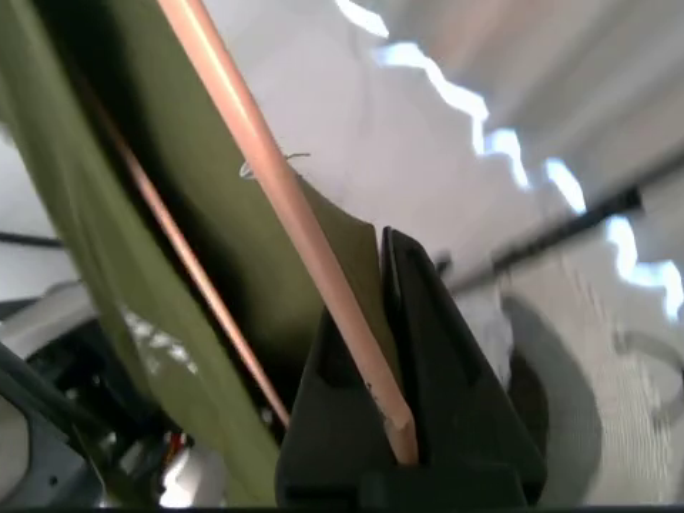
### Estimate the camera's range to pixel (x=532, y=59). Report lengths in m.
1.17

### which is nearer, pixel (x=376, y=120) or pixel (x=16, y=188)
pixel (x=16, y=188)

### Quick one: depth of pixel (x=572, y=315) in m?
0.86

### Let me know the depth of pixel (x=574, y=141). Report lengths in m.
1.25

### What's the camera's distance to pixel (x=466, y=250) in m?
1.30

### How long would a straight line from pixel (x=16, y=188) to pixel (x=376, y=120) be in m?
0.95

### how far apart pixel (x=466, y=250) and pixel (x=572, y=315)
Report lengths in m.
0.46

